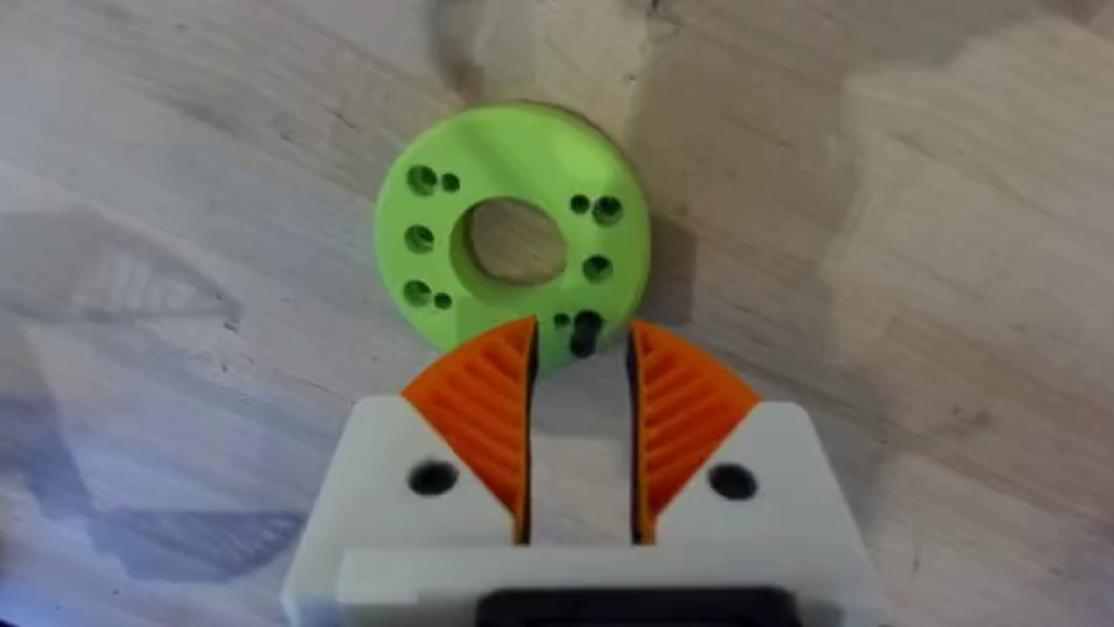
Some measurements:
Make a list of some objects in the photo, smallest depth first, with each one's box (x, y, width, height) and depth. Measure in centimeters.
- green plastic ring: [374, 103, 275, 268], 18.9 cm
- black screw: [569, 310, 35, 49], 21.0 cm

